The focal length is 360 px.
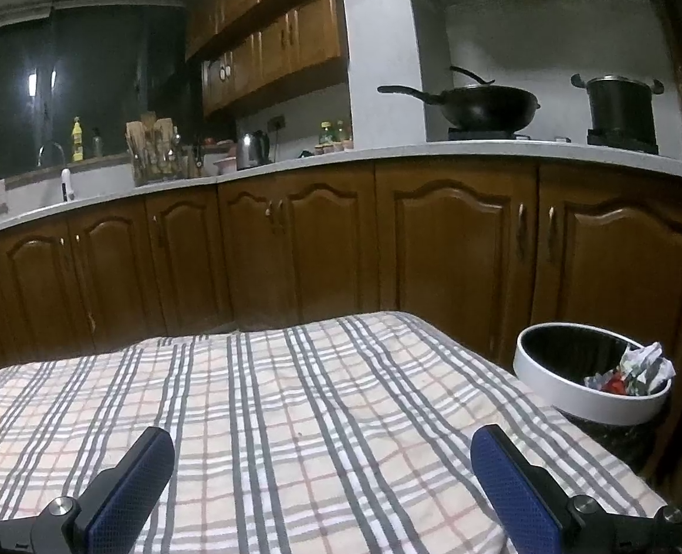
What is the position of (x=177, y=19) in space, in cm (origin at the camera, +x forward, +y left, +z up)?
(182.0, 103.3, 175.9)

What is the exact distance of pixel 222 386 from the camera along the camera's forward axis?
1.078 ft

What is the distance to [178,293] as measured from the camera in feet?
4.33

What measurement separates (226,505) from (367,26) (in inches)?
61.37

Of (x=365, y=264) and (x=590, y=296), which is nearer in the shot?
(x=590, y=296)

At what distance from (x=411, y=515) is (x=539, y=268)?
26.52 inches

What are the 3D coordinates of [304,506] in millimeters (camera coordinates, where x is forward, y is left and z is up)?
(174, 19, -126)

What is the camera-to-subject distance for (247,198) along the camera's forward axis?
4.283 ft

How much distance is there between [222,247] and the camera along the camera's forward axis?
1431 mm

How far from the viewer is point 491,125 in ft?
3.01

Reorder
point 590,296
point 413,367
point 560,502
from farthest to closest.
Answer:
1. point 590,296
2. point 413,367
3. point 560,502

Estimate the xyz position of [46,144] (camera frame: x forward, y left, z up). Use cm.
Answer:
(145.9, 160.4, 80.0)

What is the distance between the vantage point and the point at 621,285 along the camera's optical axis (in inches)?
22.34

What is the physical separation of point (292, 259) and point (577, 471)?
3.657 ft

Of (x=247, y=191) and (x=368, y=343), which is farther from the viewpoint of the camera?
(x=247, y=191)

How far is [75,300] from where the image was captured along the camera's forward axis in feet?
3.39

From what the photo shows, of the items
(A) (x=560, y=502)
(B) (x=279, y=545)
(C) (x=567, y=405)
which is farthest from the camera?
(C) (x=567, y=405)

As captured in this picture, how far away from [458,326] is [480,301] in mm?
95

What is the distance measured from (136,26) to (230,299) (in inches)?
75.31

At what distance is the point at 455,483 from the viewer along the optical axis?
0.596 ft

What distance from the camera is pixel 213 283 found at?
4.653ft

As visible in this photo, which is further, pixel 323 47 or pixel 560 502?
pixel 323 47

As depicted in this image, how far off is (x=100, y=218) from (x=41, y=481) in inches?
45.11
